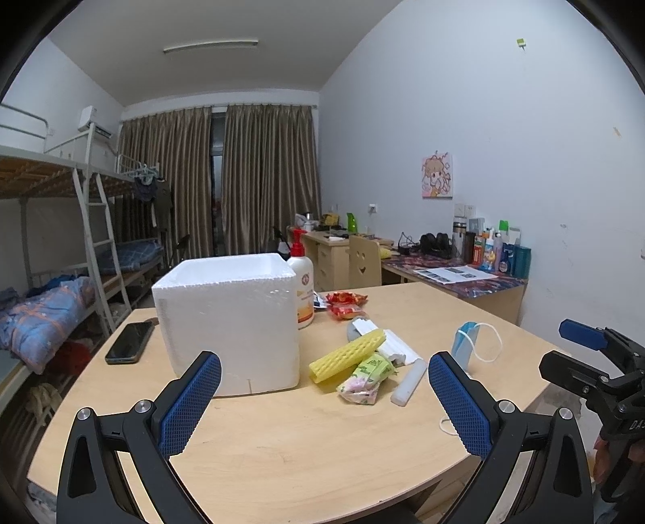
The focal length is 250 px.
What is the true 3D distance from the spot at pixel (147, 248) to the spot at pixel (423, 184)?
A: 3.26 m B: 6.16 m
A
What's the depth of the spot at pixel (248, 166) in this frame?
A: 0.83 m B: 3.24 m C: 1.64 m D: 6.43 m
B
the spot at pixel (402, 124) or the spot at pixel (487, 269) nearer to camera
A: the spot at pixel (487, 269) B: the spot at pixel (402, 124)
A
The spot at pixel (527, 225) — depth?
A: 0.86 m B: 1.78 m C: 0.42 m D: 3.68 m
A
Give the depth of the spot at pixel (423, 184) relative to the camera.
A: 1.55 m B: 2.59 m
A
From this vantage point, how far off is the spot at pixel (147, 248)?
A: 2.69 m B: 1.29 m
A
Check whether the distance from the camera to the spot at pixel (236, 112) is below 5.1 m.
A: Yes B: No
A
